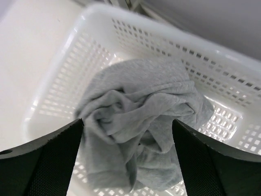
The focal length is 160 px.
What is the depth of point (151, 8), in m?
0.29
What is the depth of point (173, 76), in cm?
18.6
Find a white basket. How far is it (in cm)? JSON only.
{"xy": [171, 45], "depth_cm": 23.7}
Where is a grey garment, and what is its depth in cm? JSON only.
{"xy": [138, 122], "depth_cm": 16.4}
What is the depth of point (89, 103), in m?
0.19
